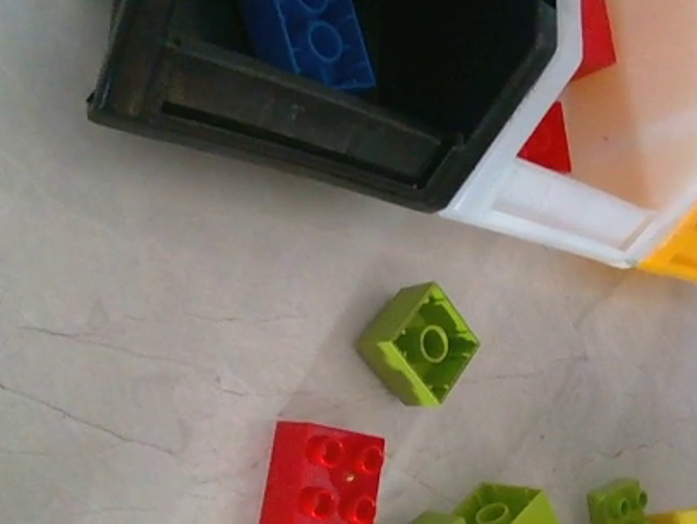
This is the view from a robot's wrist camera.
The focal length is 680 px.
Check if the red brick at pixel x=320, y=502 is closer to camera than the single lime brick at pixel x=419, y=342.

yes

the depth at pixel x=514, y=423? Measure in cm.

29 centimeters

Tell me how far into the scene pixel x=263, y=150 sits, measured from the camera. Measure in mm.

198 millimeters

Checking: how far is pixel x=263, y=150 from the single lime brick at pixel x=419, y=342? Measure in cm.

9 centimeters

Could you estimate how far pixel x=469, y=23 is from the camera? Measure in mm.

227 millimeters

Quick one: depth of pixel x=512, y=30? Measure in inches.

8 inches

